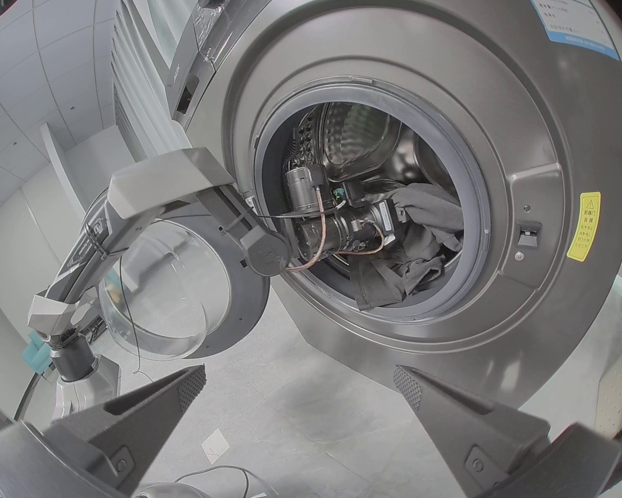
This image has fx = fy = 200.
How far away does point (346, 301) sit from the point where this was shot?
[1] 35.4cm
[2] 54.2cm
1
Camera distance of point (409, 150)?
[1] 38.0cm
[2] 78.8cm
1
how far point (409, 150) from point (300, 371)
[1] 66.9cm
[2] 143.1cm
1
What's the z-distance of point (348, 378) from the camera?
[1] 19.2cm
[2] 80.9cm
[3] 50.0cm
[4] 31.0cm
3
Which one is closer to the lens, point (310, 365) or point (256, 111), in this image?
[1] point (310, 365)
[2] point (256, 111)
2
